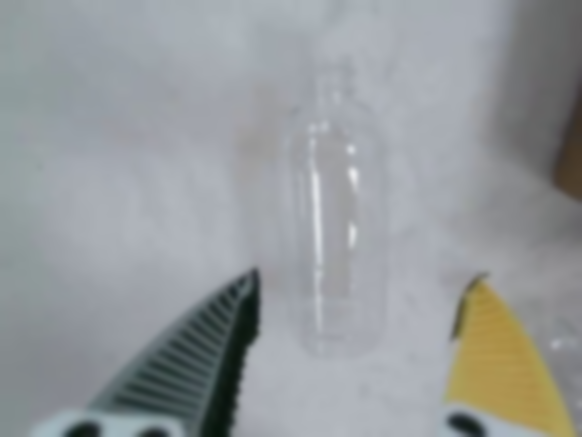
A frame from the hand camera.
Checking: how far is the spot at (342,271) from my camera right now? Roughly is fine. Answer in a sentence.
It's roughly 19 cm from the lens.
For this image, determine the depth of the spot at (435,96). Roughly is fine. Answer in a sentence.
The camera is 16 cm from the spot at (435,96).
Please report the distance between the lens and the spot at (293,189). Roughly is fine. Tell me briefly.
Around 18 cm.
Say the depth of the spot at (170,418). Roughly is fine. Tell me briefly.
8 cm from the camera.
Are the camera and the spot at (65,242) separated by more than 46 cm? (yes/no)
no
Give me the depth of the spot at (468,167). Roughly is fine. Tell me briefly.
Somewhere near 17 cm.
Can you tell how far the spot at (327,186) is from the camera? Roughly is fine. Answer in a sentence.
Its depth is about 18 cm.
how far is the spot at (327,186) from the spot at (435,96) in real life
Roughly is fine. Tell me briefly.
About 5 cm.
